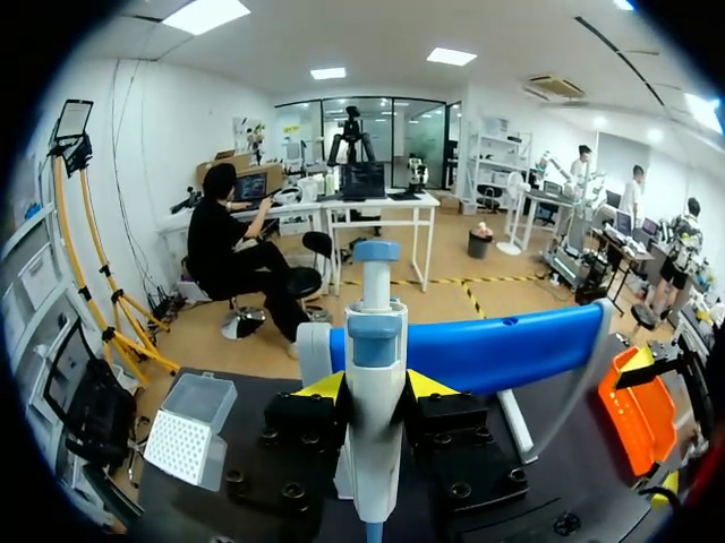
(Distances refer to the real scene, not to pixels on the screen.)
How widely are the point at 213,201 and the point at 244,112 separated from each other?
3.351m

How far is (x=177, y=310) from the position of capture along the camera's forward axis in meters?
1.680

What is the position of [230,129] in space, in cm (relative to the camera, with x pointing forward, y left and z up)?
(266.4, 222.3, 239.2)

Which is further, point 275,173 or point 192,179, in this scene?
point 275,173

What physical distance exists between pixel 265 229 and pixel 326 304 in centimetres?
171.4

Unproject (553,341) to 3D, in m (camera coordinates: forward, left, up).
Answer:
(0.159, -0.153, -0.049)

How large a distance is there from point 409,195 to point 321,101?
4.470 meters

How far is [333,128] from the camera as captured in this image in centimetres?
458.2

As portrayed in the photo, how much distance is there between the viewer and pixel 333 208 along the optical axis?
59.44 inches

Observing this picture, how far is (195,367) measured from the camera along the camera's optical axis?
1233mm

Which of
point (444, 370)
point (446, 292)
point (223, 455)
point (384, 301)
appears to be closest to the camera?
point (384, 301)

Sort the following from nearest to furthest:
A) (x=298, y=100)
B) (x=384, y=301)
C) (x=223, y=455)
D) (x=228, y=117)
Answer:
(x=384, y=301), (x=223, y=455), (x=228, y=117), (x=298, y=100)

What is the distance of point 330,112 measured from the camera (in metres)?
4.373

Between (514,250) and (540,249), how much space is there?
1.889ft

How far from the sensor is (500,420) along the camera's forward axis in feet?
1.062

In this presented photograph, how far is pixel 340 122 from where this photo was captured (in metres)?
4.520

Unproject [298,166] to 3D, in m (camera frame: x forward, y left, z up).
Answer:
(3.390, 1.202, 1.865)

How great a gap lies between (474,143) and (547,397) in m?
4.571

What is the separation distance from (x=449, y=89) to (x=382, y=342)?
5960 millimetres

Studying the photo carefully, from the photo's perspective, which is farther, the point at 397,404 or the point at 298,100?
the point at 298,100

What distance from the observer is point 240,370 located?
1.273 metres

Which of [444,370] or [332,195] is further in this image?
[332,195]

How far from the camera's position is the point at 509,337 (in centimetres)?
15.4
